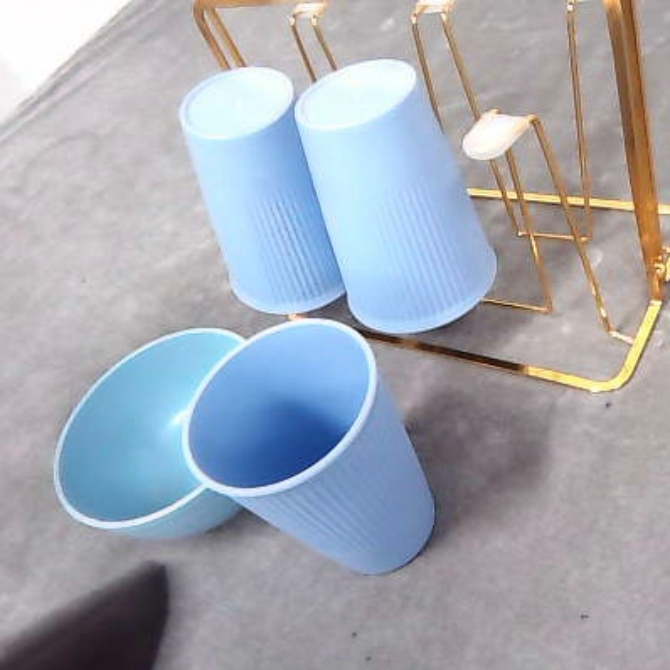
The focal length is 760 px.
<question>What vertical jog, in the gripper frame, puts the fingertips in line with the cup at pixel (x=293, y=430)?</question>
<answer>Down by 0.069 m.</answer>
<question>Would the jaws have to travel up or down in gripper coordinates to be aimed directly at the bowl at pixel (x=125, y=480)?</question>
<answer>Down.</answer>
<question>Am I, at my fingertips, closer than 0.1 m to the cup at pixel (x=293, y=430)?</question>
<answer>Nope.</answer>
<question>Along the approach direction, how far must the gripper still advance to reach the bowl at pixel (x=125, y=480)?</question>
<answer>Roughly 0.269 m.</answer>
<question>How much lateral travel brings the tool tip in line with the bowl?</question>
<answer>Left by 0.175 m.</answer>
